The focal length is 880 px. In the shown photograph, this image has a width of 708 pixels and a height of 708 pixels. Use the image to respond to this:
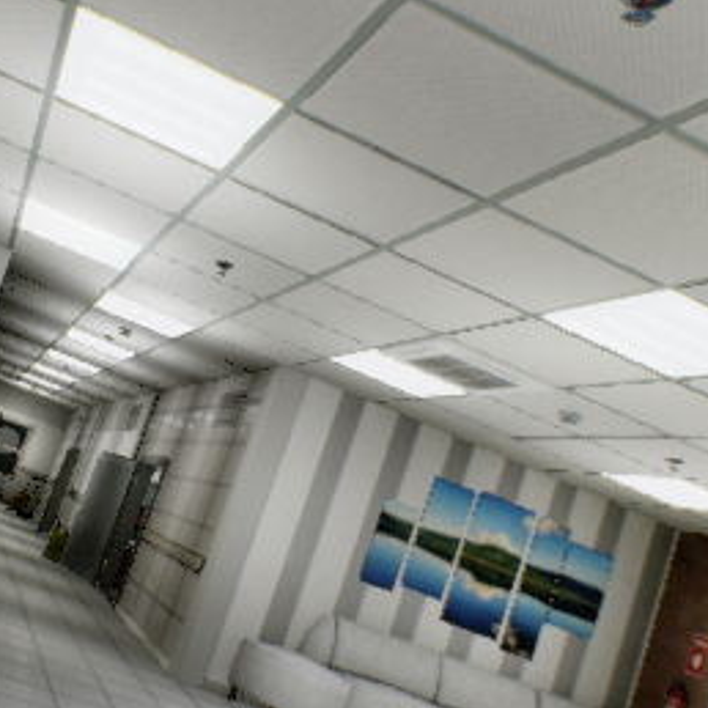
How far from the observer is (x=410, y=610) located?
30.9 ft

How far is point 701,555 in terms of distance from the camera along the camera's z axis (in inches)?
414

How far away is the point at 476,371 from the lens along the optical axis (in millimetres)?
6799

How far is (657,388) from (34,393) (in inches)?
840

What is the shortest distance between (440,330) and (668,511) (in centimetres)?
487

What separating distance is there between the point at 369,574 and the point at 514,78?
6813mm

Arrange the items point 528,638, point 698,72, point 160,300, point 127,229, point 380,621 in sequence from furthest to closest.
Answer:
point 528,638 → point 380,621 → point 160,300 → point 127,229 → point 698,72

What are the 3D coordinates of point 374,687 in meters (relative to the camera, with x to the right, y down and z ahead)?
(0.12, 3.16, 8.44)

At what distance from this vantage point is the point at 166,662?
864cm

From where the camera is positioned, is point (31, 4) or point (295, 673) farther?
point (295, 673)

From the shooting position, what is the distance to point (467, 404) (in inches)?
321

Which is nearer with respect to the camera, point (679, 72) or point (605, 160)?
point (679, 72)

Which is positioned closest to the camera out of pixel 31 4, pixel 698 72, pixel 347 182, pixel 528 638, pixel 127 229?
pixel 698 72

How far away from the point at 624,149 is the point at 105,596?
1069cm

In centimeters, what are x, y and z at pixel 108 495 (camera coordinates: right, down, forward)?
(-401, 230, 1363)

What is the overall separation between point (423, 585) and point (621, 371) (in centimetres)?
430

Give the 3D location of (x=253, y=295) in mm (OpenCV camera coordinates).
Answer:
(-831, -454, 6889)

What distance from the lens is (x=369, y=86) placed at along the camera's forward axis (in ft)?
11.5

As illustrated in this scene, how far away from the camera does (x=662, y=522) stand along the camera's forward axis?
10.7 meters

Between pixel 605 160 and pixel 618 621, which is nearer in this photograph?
pixel 605 160

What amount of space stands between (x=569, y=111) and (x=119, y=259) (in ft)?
14.9

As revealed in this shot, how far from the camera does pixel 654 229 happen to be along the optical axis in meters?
4.03

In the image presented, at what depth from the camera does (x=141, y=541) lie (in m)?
11.6
